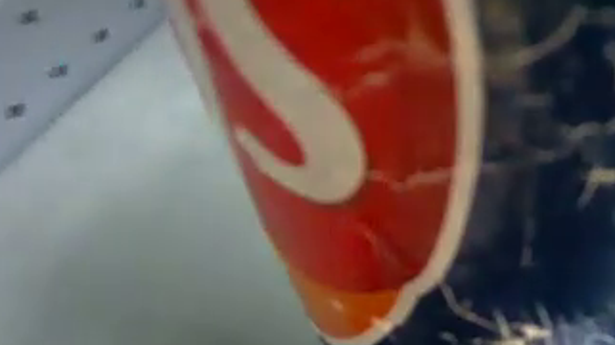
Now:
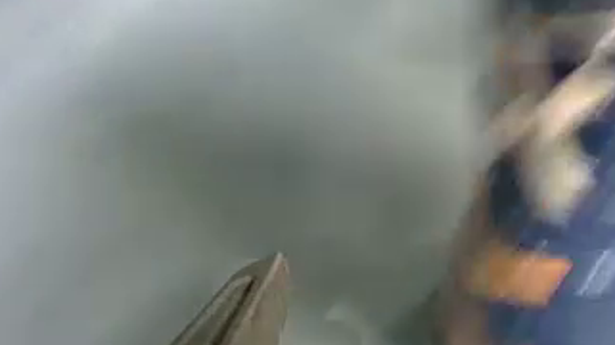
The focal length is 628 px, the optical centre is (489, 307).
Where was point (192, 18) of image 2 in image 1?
[124, 247]
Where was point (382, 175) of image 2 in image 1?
out of view
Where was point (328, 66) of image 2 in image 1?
[260, 282]
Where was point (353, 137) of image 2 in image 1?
out of view
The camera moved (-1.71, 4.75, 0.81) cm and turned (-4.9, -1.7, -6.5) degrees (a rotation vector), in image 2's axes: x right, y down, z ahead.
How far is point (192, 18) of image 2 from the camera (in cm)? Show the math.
Same point in image 1: (124, 247)
Lens distortion: small
Corrected for the turn = (124, 247) rotated by (4.9, 1.7, 6.5) degrees = (155, 154)
Disparity in y = 154 - 18 = 136 px
Pixels from centre = 154 - 307 = -153 px
Depth = (focal length * move down - pixels from centre * move ahead) / disparity = (628 * 4.75 - (-153) * 0.81) / 136 = (2983 - (-123.93)) / 136 = 3106.93 / 136 = 22.8 cm
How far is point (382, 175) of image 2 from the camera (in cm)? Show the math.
Same point in image 1: out of view, so can't triangulate
Depth by eye ≈ 20.1 cm
